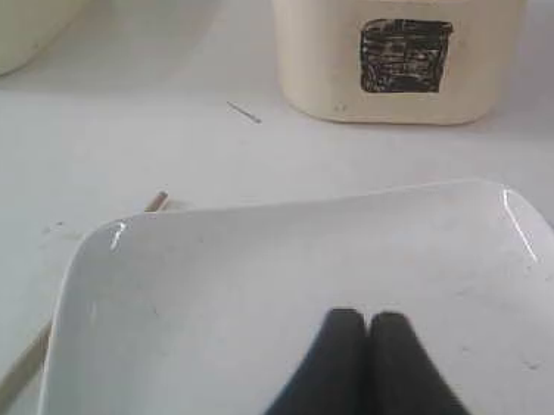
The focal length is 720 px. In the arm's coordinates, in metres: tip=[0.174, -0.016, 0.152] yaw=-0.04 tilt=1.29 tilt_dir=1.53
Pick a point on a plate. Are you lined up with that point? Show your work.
Plate: at (339, 270)
Spot straight below the gripper: below the picture
Gap right in the picture ≈ -0.009 m
Gap up in the picture ≈ 0.193 m
Picture right, in the arm's axes = (cos(yaw), sin(yaw)) = (cos(-0.04), sin(-0.04)) = (0.999, -0.040)
Picture up, in the arm's axes = (-sin(yaw), cos(yaw)) = (0.040, 0.999)
Move = gap right × picture right + gap up × picture up = -0.009 × (0.999, -0.040) + 0.193 × (0.040, 0.999) = (-0.001, 0.193) m
Target = tip + move = (0.174, -0.016) + (-0.001, 0.193) = (0.173, 0.177) m
Distance to move = √((-0.001)² + 0.193²) = 0.193 m
Lined up (within 0.02 m)? 0.193 ≥ 0.02, so no
